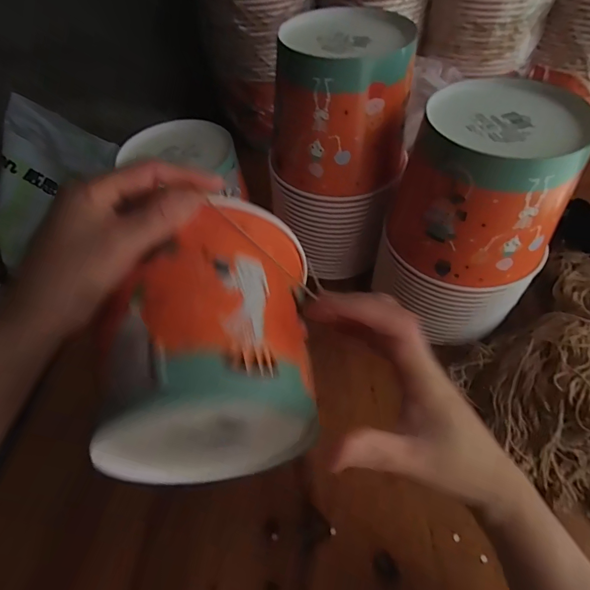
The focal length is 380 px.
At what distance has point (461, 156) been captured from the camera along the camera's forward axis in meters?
0.301

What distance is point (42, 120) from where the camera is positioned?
64.6cm

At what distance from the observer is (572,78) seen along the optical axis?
569mm

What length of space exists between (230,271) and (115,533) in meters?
0.297

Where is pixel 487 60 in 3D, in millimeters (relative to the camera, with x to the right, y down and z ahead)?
(275, -338, 553)

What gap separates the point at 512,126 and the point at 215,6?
1.472 ft

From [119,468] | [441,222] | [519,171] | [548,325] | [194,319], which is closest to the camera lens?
[194,319]

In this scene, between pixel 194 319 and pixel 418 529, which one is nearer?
pixel 194 319

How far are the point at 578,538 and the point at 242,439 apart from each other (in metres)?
0.315

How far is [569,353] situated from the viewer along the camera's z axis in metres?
0.373

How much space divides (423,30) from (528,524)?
63.3 centimetres

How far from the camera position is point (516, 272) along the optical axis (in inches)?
14.42

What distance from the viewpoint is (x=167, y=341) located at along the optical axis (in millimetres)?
191

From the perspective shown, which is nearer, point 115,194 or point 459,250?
point 115,194

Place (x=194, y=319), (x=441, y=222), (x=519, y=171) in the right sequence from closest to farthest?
(x=194, y=319), (x=519, y=171), (x=441, y=222)

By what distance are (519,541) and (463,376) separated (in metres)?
0.201

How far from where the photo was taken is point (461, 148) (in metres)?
0.298

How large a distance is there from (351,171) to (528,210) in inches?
6.38

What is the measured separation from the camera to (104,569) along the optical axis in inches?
13.29

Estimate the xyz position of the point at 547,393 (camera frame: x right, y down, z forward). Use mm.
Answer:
(228, 89, 358)

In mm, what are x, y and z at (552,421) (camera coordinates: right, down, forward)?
(227, 112, 349)

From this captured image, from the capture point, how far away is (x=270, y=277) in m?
0.236

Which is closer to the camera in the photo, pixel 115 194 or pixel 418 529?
pixel 115 194
